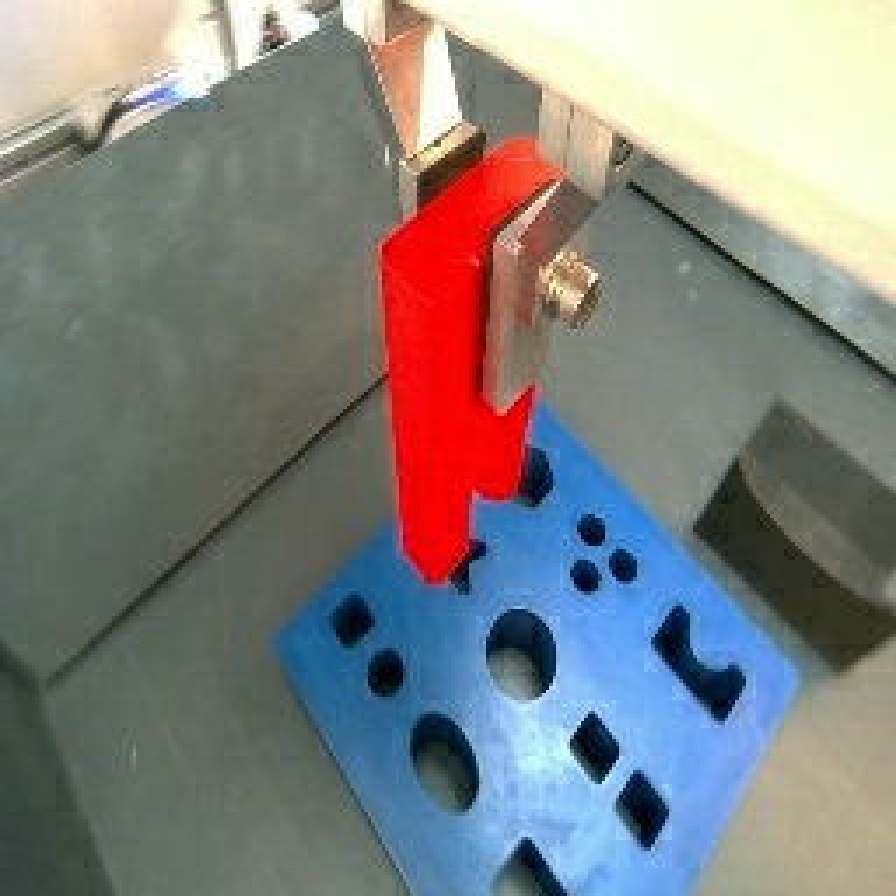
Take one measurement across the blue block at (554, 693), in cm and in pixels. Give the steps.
Physical size ≈ 23.3 cm
Opposite edges: (386, 848), (695, 564)
Size in pixels = √((695 − 386)² + (848 − 564)²) = 420 px
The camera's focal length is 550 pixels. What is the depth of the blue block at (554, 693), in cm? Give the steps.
Distance = focal length × physical size / size in pixels = 550 × 23.3 / 420 = 30.5 cm
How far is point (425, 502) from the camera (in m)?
0.164
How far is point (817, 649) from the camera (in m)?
0.385
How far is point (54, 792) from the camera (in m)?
0.333
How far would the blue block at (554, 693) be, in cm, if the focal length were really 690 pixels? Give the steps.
Distance = focal length × physical size / size in pixels = 690 × 23.3 / 420 = 38.3 cm
